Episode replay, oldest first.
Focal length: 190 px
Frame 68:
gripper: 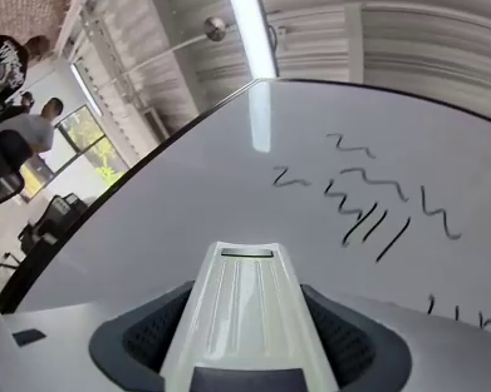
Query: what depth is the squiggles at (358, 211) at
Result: 14.8 centimetres.
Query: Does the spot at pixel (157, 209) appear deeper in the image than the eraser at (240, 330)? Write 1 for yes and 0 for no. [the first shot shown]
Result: 1
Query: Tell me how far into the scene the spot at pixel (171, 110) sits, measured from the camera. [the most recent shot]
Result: 236.8 centimetres.
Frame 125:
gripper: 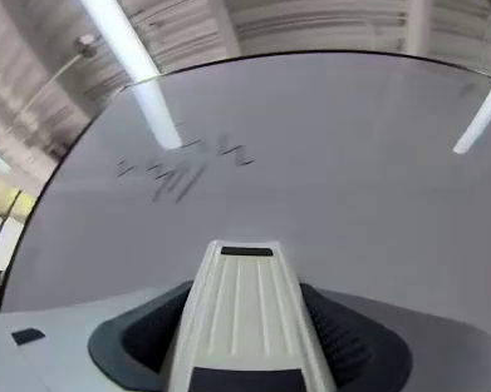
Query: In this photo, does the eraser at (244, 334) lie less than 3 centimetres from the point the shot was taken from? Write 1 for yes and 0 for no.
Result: 0
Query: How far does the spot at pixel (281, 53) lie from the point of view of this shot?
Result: 36.2 centimetres.
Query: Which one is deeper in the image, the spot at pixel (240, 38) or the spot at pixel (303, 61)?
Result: The spot at pixel (240, 38).
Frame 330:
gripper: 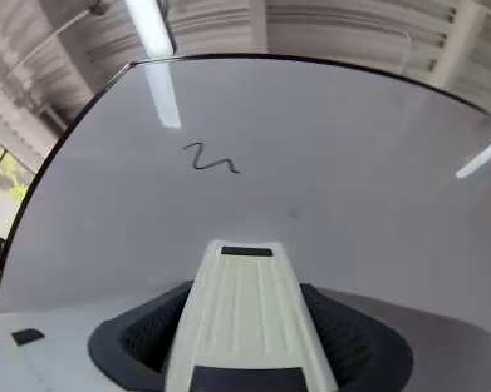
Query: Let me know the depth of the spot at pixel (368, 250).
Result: 13.5 centimetres.
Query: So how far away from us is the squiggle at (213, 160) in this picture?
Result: 18.5 centimetres.
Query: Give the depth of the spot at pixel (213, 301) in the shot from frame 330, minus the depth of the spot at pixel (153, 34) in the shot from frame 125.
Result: -100.3 centimetres.
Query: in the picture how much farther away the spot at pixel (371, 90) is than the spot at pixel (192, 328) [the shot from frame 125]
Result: 16.1 centimetres.
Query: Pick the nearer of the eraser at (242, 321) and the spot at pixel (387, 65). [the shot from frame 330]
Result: The eraser at (242, 321).
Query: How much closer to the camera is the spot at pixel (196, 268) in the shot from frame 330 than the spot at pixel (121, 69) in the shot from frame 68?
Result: 208.0 centimetres.
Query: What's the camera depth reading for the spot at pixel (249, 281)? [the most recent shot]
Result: 9.2 centimetres.
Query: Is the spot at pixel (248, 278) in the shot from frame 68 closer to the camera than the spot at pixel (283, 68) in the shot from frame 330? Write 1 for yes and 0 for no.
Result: 1
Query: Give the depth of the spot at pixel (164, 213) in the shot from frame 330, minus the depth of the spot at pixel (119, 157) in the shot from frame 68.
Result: -314.1 centimetres.
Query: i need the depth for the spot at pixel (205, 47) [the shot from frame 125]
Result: 120.7 centimetres.
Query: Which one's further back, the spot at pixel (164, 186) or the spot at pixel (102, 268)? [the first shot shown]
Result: The spot at pixel (164, 186).
